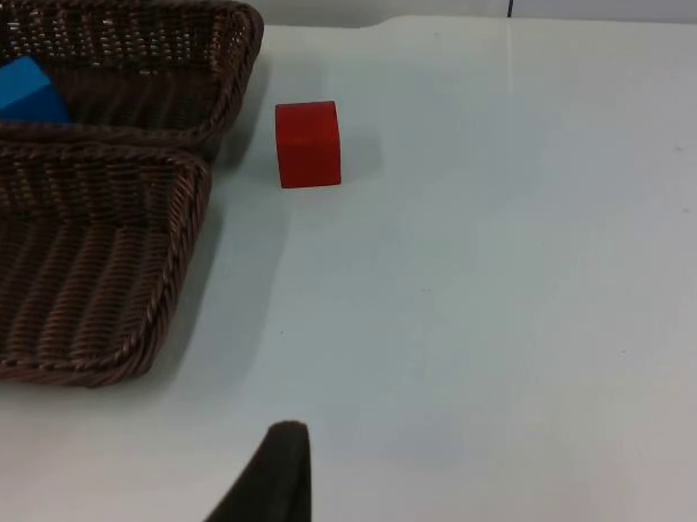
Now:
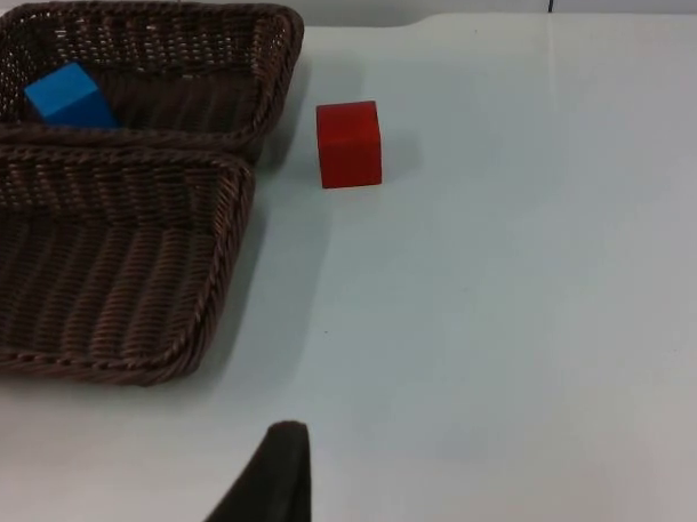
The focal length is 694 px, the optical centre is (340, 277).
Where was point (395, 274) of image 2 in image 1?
[353, 275]
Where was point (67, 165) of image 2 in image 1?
[18, 160]
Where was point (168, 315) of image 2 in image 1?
[120, 315]
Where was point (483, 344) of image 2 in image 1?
[439, 345]
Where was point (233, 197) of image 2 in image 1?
[189, 195]
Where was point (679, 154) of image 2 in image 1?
[632, 159]
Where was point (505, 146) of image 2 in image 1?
[463, 149]
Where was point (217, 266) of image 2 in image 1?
[171, 265]
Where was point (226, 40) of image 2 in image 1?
[185, 36]
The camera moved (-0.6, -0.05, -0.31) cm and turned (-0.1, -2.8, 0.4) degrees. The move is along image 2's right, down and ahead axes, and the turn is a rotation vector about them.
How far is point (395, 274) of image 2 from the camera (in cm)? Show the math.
In image 1: (353, 275)
Lens distortion: small
Corrected for the turn = (353, 275) rotated by (0.1, 2.8, -0.4) degrees = (387, 274)
Disparity in x = 387 - 395 = -8 px, too small to triangulate
Depth ≈ 51.3 cm
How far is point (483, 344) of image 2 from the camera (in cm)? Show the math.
In image 1: (439, 345)
Lens distortion: small
Corrected for the turn = (439, 345) rotated by (0.1, 2.8, -0.4) degrees = (474, 344)
Disparity in x = 474 - 483 = -9 px, too small to triangulate
Depth ≈ 46.7 cm
